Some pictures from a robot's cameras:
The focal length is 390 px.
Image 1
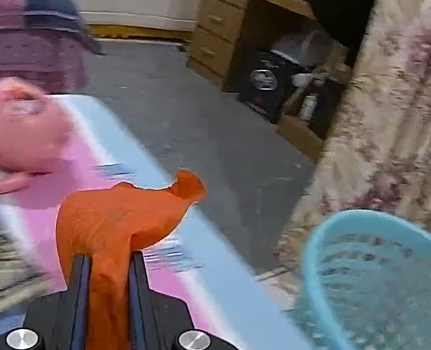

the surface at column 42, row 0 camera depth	91.6 cm
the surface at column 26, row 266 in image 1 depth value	22.8 cm
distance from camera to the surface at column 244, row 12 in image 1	192.0 cm
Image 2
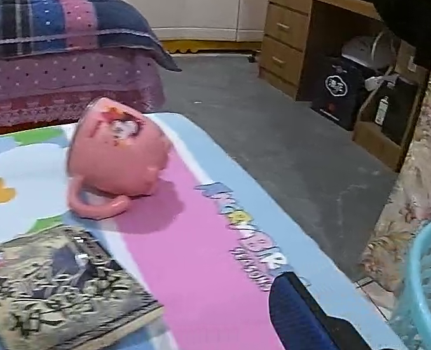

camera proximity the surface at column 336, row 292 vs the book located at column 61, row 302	The book located at column 61, row 302
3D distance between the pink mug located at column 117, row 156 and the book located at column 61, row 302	12.9 cm
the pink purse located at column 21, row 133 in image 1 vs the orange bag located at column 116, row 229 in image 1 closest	The orange bag
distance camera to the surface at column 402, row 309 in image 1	44.5 cm
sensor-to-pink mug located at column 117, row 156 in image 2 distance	30.5 cm
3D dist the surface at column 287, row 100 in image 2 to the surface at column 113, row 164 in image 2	190.4 cm
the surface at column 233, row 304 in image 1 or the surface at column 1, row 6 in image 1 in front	The surface at column 233, row 304 in image 1
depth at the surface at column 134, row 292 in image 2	23.8 cm
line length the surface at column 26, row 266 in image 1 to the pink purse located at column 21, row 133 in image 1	11.7 cm
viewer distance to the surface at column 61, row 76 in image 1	99.6 cm
